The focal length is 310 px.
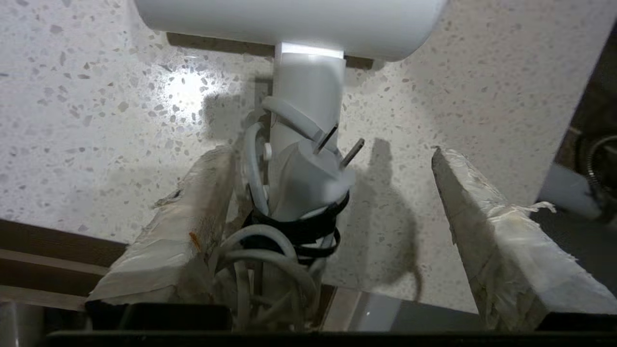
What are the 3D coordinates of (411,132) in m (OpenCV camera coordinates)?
(0.061, -0.025, 0.185)

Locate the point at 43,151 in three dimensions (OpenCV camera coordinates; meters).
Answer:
(-0.120, -0.010, 0.138)

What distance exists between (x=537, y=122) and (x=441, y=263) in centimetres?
11.7

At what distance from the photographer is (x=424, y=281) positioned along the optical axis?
0.674 feet

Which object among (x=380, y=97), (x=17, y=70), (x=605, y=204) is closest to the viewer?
(x=17, y=70)

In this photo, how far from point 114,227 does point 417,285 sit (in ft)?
0.601

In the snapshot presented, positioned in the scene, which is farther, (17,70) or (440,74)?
(440,74)

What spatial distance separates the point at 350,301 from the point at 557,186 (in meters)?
0.398

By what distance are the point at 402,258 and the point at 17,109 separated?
0.214 meters

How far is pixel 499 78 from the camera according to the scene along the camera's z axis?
0.195 metres

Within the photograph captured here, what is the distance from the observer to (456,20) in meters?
0.181

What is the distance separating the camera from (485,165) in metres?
0.202

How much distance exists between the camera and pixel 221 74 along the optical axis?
0.153 metres

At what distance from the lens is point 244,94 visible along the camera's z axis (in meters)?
0.158

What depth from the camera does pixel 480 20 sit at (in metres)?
0.185

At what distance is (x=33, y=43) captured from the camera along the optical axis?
130 mm

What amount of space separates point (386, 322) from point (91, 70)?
496 millimetres

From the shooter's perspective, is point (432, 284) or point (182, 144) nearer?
point (182, 144)

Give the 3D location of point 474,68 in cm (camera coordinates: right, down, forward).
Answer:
(10.2, -6.5, 18.9)

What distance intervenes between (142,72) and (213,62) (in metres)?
0.032

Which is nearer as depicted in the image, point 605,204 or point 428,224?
point 428,224

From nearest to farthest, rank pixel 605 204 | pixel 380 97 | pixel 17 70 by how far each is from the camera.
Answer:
pixel 17 70
pixel 380 97
pixel 605 204

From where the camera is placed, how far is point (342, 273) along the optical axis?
18.8cm
